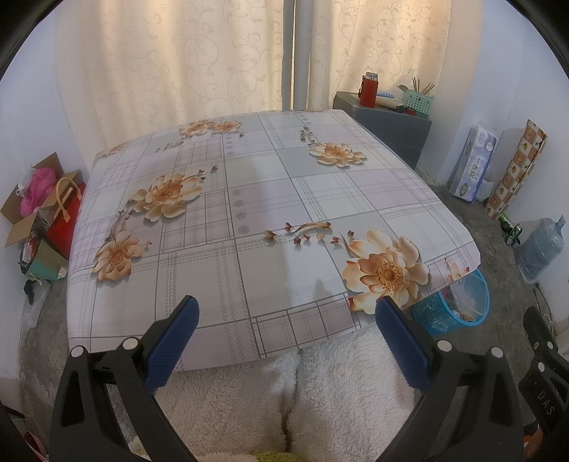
| camera range to pixel (425, 208) | 30.6 cm |
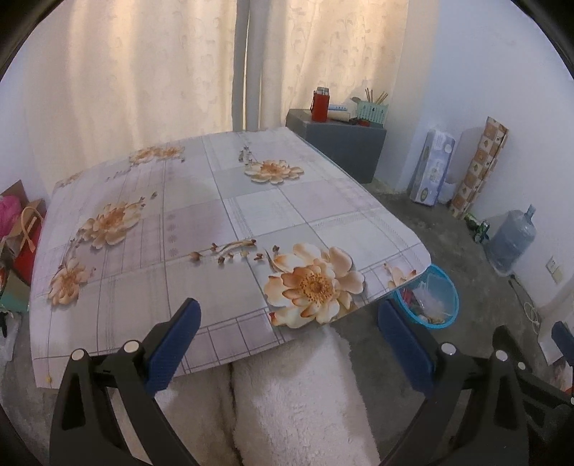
| camera range to pixel (445, 176) | 120.1 cm |
